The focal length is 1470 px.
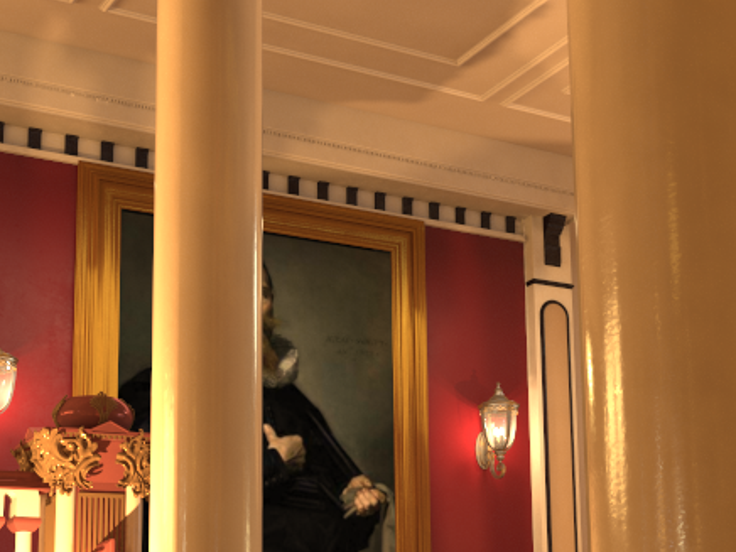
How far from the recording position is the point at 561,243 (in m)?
11.9

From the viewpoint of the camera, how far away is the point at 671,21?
1.94m

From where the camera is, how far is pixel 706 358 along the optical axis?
1.80 metres

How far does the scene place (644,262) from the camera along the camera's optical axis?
1870 millimetres

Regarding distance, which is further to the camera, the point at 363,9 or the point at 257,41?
the point at 363,9

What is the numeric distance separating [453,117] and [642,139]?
921 centimetres

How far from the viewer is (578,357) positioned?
12062 millimetres

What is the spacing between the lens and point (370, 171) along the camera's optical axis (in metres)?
10.9

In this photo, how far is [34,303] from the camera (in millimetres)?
9946

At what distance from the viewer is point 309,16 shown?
31.6ft

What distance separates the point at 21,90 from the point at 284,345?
2.33 meters

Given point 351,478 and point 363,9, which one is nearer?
point 363,9

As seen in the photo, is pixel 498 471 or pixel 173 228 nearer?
pixel 173 228

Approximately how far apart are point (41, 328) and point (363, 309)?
88.9 inches

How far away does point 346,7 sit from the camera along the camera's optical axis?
9.51m

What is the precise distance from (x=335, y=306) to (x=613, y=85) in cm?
894

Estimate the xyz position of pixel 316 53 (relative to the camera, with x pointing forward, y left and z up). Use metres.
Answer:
(10.12, 0.31, 1.44)

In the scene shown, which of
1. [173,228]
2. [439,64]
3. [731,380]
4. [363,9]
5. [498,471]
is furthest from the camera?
[498,471]

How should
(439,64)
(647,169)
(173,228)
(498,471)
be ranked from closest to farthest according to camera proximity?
(647,169) → (173,228) → (439,64) → (498,471)

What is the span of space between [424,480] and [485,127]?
267cm

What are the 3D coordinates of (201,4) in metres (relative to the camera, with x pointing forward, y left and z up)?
(5.33, 0.54, 0.90)

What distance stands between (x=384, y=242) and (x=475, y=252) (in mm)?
805

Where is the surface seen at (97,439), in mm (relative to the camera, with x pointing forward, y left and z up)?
(6001, 1018, -648)
